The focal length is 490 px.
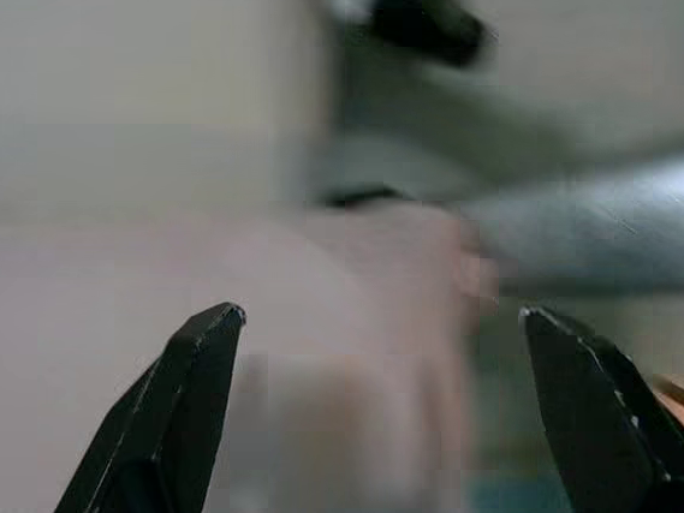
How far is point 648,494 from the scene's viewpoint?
0.219ft

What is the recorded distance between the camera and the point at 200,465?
0.09m

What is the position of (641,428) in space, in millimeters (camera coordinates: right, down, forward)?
(44, 25, 70)

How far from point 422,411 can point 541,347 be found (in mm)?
82

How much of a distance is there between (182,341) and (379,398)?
0.328 feet

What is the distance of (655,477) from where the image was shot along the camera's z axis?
6.5 centimetres

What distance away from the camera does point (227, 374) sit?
105 millimetres

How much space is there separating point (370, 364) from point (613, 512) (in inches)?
4.04

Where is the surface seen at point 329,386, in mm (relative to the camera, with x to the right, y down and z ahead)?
(-4, 45, 169)

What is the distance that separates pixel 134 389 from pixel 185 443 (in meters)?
0.01

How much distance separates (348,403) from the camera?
0.17 m

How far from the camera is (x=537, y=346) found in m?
0.11

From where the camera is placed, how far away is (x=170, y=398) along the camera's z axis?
0.08m

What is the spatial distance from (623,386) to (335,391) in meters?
0.11

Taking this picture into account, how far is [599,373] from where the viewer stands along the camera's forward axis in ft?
0.27

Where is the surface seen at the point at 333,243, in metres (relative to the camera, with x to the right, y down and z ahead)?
(-0.003, -0.005, 0.194)

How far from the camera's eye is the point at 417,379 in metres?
0.18
